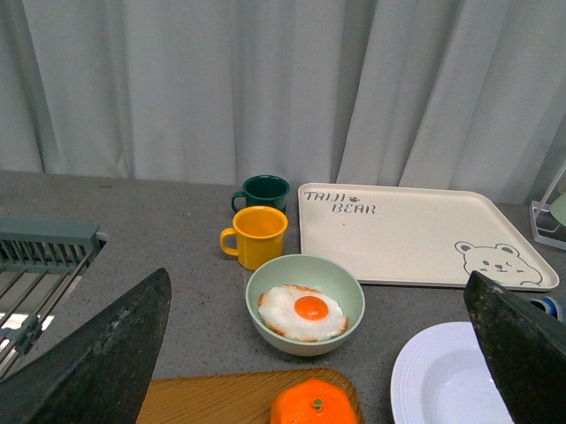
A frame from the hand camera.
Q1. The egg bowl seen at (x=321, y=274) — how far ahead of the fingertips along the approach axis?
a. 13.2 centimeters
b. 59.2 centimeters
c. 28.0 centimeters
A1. c. 28.0 centimeters

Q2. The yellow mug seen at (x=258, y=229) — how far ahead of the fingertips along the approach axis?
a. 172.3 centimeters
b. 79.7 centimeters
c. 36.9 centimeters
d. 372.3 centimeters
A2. c. 36.9 centimeters

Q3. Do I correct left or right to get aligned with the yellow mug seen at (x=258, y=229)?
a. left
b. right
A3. a. left

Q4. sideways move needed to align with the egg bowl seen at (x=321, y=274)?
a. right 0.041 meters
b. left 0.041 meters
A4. a. right 0.041 meters

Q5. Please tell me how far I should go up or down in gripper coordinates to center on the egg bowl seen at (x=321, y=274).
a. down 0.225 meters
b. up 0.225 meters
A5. a. down 0.225 meters

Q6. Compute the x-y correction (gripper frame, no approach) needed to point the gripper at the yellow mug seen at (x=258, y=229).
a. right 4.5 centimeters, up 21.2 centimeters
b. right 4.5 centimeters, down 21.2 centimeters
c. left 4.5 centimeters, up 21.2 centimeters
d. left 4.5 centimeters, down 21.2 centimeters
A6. d. left 4.5 centimeters, down 21.2 centimeters

